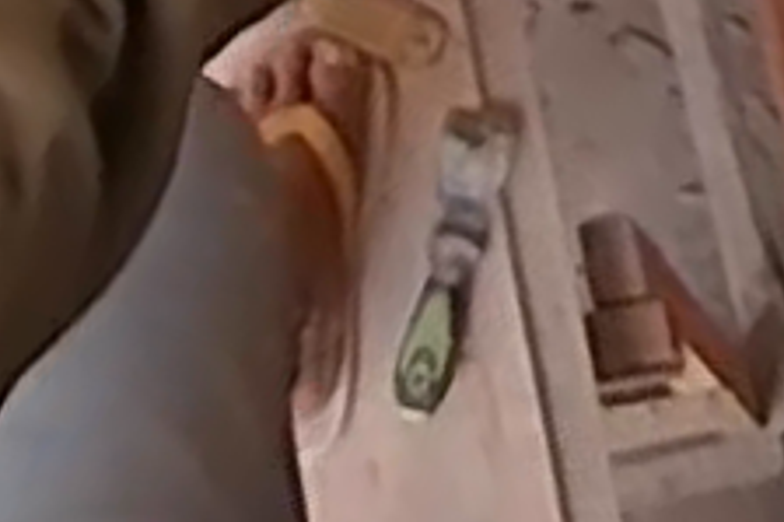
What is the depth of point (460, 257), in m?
1.34
